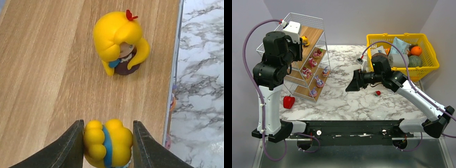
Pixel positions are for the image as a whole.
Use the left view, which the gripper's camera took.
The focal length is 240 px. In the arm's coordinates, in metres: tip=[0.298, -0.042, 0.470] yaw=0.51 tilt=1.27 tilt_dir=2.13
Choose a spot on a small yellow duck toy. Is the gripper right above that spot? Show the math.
Small yellow duck toy: at (107, 144)
Where the gripper would land: (109, 125)
Gap right in the picture ≈ 0.001 m
Gap up in the picture ≈ -0.014 m
Picture right, in the arm's axes = (cos(yaw), sin(yaw)) = (cos(0.51), sin(0.51)) = (0.873, 0.488)
Picture up, in the arm's axes = (-sin(yaw), cos(yaw)) = (-0.488, 0.873)
Move = gap right × picture right + gap up × picture up = 0.001 × (0.873, 0.488) + (-0.014) × (-0.488, 0.873) = (0.008, -0.012) m
Target = tip + move = (0.298, -0.042) + (0.008, -0.012) = (0.306, -0.054) m
Length of the move = √(0.008² + (-0.012)²) = 0.014 m
Lined up (within 0.02 m)? 0.014 < 0.02, so yes
